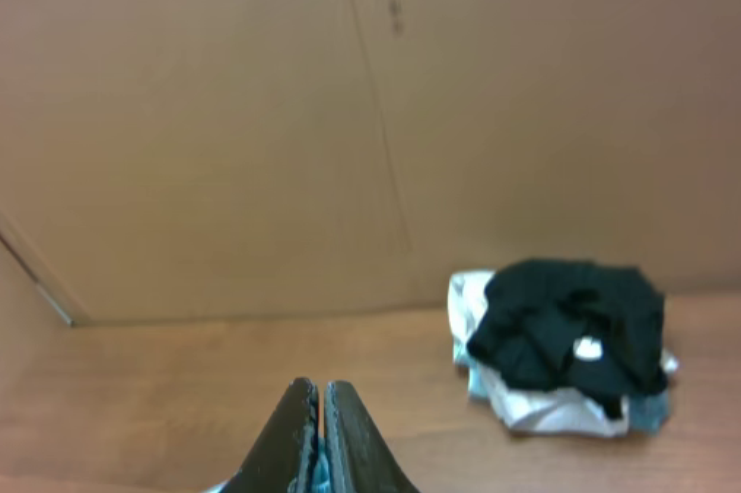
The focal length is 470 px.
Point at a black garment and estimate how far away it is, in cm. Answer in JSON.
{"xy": [562, 301], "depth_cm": 63.3}
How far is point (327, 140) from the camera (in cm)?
72.2
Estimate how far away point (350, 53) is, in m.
0.631
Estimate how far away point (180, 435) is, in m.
0.828
